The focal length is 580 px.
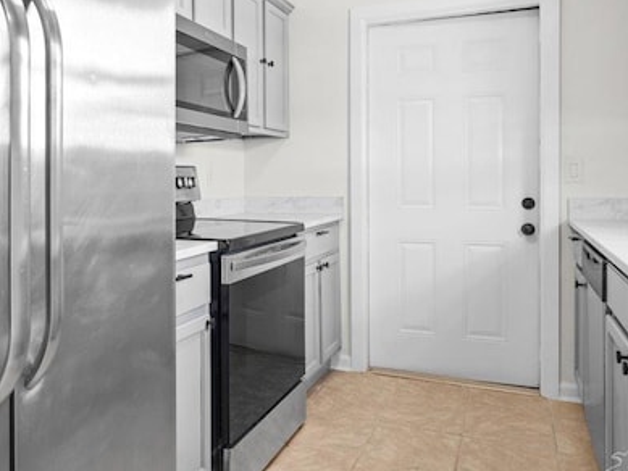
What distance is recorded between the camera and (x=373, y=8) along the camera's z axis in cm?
337

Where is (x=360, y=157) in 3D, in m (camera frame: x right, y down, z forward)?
(0.27, -0.47, 3.47)

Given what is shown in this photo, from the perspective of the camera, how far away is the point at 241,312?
208cm

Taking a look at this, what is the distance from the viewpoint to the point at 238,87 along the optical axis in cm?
228

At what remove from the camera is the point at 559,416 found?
2.98 meters

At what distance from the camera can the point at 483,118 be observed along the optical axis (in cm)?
332

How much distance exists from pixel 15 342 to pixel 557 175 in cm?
288

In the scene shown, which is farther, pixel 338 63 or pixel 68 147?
pixel 338 63

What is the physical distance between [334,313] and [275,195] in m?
0.81

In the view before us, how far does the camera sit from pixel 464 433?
2750 mm

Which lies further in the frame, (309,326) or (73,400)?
(309,326)

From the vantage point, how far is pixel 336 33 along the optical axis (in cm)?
346

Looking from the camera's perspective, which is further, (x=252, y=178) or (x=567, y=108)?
(x=252, y=178)

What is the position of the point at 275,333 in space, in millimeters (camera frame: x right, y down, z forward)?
(-162, 389, 2368)

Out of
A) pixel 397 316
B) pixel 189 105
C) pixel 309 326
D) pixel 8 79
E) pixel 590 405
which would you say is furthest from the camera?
pixel 397 316

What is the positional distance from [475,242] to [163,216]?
243 centimetres

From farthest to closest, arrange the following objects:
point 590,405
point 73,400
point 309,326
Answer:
1. point 309,326
2. point 590,405
3. point 73,400

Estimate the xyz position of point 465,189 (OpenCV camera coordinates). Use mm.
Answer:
(837, -265, 3388)

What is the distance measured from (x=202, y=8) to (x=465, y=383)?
7.96ft

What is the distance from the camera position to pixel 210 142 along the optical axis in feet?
10.8

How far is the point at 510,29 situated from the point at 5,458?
3.17m

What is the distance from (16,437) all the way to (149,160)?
1.93ft

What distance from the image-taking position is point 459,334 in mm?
3452
